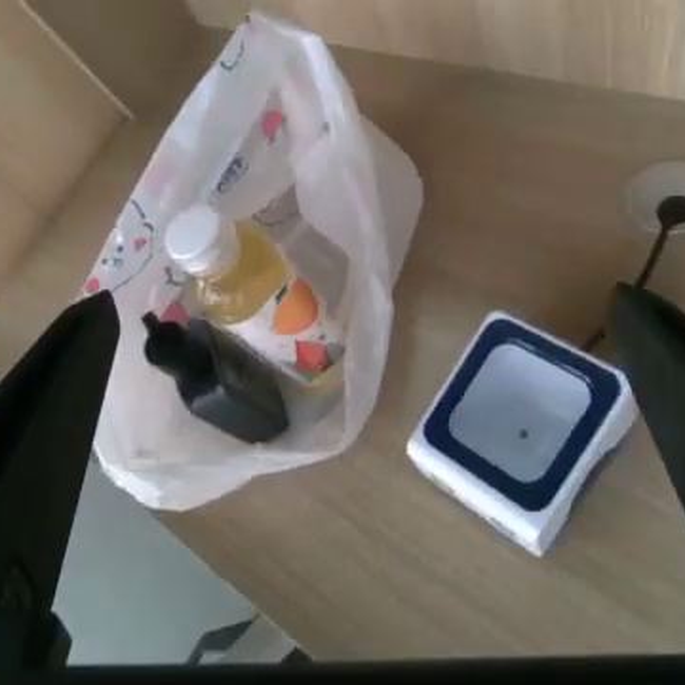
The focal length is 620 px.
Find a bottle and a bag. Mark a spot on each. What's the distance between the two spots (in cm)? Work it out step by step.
Bottle: pixel (259, 301), depth ≈ 39.0 cm
Bag: pixel (271, 153), depth ≈ 51.1 cm
Difference in the image plane ≈ 13.0 cm
Depth difference = 51.1 - 39.0 = 12.1 cm
Total distance = √(difference in the image plane² + depth difference²) = √(13.0² + 12.1²) = 17.8 cm
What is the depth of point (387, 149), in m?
0.50
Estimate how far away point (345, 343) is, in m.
0.48
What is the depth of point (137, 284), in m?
0.46
